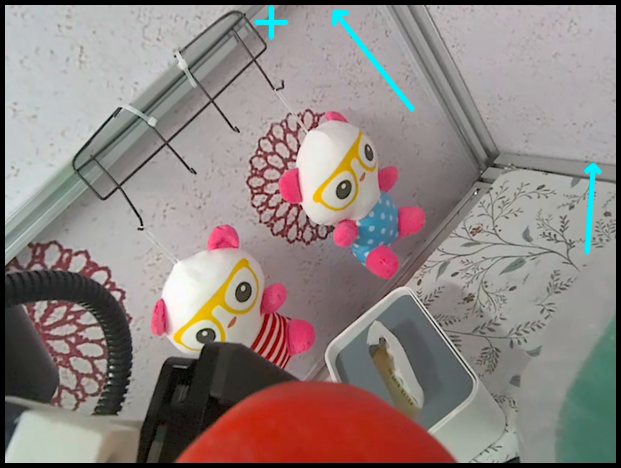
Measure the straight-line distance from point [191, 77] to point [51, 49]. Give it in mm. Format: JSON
{"estimate_mm": 143}

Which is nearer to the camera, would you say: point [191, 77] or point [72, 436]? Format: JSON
{"estimate": "point [72, 436]"}

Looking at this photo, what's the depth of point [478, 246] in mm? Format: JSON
{"estimate_mm": 641}

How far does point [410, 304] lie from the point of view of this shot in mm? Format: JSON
{"estimate_mm": 565}

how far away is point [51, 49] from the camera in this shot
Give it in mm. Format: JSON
{"estimate_mm": 536}

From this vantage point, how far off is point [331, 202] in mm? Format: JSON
{"estimate_mm": 604}

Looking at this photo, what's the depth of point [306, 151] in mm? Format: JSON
{"estimate_mm": 606}

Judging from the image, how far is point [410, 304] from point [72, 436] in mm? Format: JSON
{"estimate_mm": 478}

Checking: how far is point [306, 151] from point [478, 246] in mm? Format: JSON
{"estimate_mm": 246}

